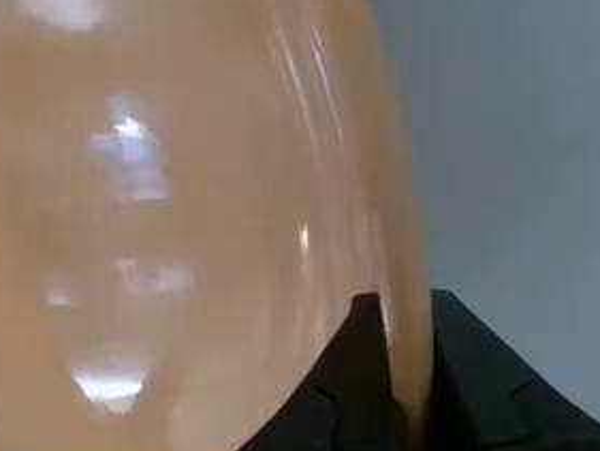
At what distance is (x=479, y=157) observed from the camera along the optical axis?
0.684ft

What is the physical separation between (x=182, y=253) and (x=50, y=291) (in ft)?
0.14

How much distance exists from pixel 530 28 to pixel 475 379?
14.7 centimetres

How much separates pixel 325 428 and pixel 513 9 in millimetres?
162

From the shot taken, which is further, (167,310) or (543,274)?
(543,274)

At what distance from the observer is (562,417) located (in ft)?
0.22

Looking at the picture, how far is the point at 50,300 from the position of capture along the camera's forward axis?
180mm

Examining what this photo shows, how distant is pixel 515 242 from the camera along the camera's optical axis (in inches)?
8.43

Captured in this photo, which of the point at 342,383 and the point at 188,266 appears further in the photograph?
the point at 188,266

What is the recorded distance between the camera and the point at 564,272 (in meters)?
0.21

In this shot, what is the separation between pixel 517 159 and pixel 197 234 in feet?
0.34

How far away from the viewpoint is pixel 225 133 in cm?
15.1

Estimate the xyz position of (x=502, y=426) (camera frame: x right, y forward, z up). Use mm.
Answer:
(19, 65, -19)

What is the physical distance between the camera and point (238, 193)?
153 millimetres

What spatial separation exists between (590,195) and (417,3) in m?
0.08

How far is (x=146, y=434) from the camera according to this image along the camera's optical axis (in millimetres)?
170

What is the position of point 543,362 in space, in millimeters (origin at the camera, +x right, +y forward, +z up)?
(80, 225, -45)

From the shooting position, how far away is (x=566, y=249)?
0.21 m

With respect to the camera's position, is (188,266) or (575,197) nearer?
(188,266)

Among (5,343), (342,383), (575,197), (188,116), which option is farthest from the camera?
(575,197)

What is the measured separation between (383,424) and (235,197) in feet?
0.31

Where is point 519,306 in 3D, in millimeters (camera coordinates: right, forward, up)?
(71, 221, -26)

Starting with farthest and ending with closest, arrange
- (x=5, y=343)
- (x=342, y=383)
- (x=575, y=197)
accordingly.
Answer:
(x=575, y=197), (x=5, y=343), (x=342, y=383)
